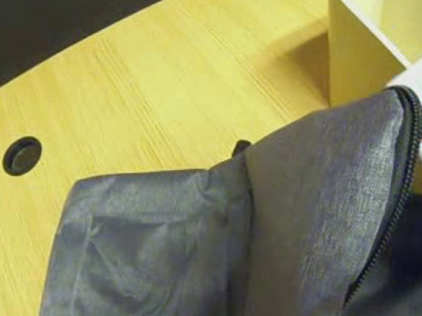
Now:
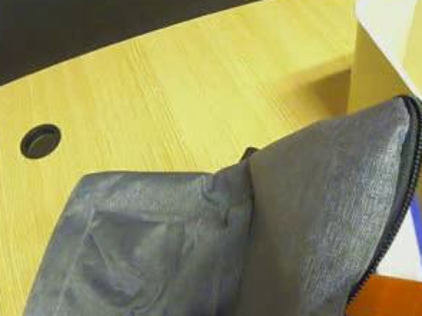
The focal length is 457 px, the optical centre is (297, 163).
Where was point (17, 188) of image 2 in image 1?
[8, 204]
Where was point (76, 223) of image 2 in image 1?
[75, 232]
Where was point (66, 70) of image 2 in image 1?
[35, 77]
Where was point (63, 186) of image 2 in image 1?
[55, 196]
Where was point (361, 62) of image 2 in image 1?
[337, 27]
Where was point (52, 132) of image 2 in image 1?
[32, 143]
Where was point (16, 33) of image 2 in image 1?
out of view
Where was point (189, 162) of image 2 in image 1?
[176, 154]
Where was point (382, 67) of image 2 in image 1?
[359, 32]
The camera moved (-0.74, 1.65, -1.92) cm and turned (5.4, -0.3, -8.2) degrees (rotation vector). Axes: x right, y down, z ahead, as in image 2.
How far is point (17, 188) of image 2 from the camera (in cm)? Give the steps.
Same point in image 1: (8, 204)
Lens distortion: too large to triangulate
Depth ≈ 45.9 cm
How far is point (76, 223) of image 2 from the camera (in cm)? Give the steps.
Same point in image 1: (75, 232)
Lens distortion: too large to triangulate
Depth ≈ 39.5 cm
